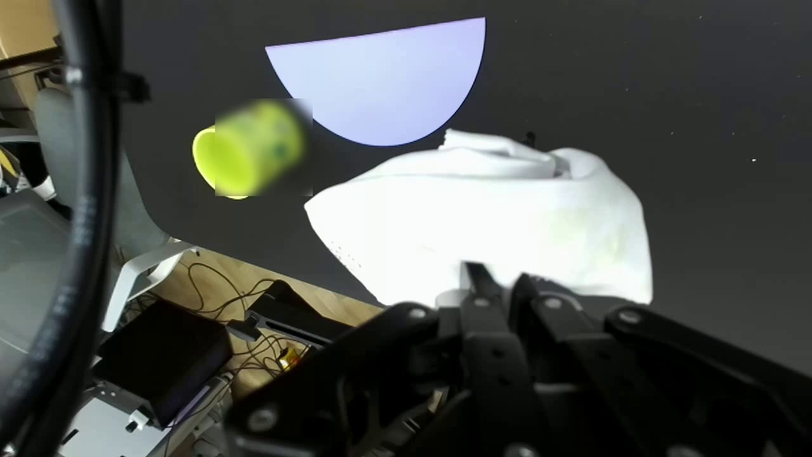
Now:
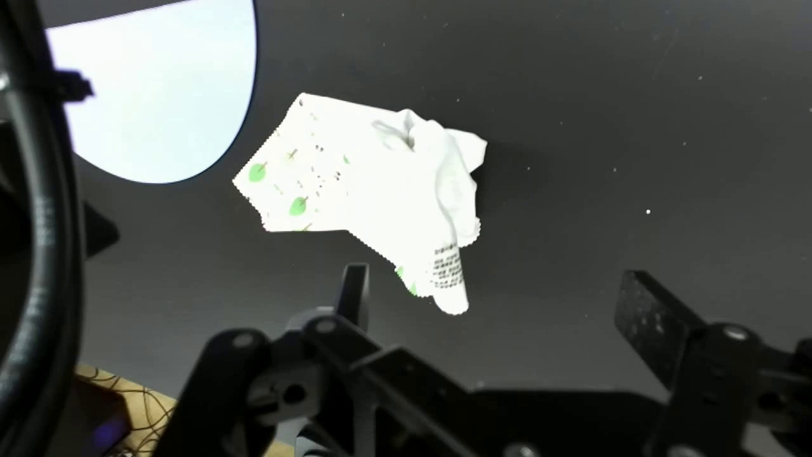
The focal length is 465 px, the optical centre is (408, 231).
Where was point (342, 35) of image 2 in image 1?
[548, 46]
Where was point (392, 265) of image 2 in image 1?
hidden
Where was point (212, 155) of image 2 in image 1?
[432, 125]
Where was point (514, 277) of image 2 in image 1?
[651, 206]
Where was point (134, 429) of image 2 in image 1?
[235, 354]
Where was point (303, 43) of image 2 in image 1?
[517, 51]
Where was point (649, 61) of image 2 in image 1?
[767, 64]
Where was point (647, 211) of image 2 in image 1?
[754, 159]
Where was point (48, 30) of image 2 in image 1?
[320, 42]
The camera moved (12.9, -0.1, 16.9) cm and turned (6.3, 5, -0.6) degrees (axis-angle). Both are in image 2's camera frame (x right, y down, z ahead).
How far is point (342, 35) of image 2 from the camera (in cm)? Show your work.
Match in image 1: (548, 46)
Lens distortion: small
With the camera's turn undone = (548, 46) rotated by (-6.3, -5, 0.6) degrees = (502, 107)
Disparity in x = 502 - 342 = 160 px
Pixels from centre = 502 - 408 = 94 px
Depth = (focal length * move right - pixels from centre * move ahead) / disparity = (465 * 12.9 - 94 * 16.9) / 160 = (5998.5 - 1588.6) / 160 = 4409.9 / 160 = 27.6 cm
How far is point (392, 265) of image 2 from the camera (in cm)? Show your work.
Match in image 1: hidden, so can't triangulate
Depth: about 33.9 cm
